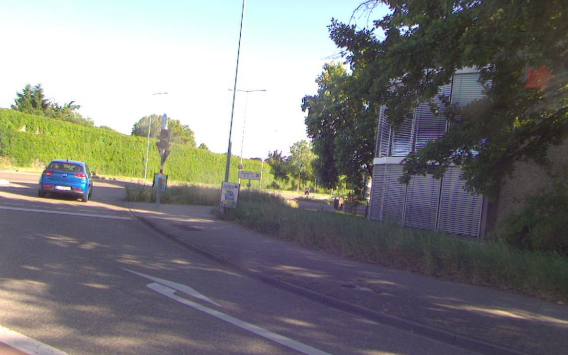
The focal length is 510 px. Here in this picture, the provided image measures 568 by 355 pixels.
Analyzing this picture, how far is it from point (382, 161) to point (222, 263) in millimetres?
13277

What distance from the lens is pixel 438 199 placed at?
18657mm

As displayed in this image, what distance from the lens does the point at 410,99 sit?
11.8m

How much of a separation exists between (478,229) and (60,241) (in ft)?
45.0

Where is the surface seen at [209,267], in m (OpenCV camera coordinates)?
(-1.38, 1.59, 9.16)

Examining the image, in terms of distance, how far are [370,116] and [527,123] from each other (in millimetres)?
16765

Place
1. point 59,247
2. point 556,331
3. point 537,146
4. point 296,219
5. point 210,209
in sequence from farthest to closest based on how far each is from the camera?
point 210,209 > point 537,146 > point 296,219 > point 59,247 > point 556,331

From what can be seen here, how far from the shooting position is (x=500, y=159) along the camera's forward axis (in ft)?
48.2

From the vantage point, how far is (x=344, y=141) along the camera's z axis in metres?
31.7

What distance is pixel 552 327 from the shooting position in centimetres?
714

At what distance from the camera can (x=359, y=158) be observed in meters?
33.8

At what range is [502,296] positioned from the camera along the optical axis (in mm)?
8814

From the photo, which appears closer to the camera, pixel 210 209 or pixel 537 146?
pixel 537 146

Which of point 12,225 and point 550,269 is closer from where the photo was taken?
point 550,269

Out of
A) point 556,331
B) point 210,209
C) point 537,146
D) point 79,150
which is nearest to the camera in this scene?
point 556,331

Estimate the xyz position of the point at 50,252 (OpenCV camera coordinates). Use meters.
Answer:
(-4.01, 1.24, 8.53)

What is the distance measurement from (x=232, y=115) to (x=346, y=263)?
946 centimetres

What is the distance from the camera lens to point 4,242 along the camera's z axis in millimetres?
8911

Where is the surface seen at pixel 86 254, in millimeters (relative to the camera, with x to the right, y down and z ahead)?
(-3496, 1303, 8795)

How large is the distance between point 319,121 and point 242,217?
16.2 meters

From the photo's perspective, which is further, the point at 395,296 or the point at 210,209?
the point at 210,209

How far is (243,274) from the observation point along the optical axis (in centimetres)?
897

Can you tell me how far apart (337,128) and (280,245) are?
21.3m
